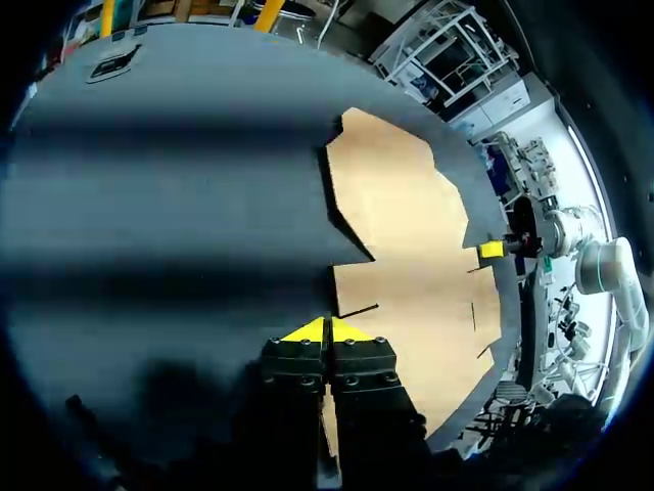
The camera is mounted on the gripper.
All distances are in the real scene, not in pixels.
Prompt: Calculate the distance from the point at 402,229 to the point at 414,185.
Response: 7.7 centimetres

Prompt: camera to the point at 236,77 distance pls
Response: 16.6 centimetres

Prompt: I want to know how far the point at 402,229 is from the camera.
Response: 21.0 centimetres

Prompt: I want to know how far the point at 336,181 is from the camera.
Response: 17.5 centimetres

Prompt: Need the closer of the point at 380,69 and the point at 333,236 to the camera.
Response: the point at 333,236

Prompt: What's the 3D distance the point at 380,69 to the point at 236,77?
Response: 314.4 centimetres

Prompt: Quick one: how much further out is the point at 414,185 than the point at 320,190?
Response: 7.6 centimetres

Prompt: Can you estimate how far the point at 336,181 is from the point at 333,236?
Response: 4.7 centimetres

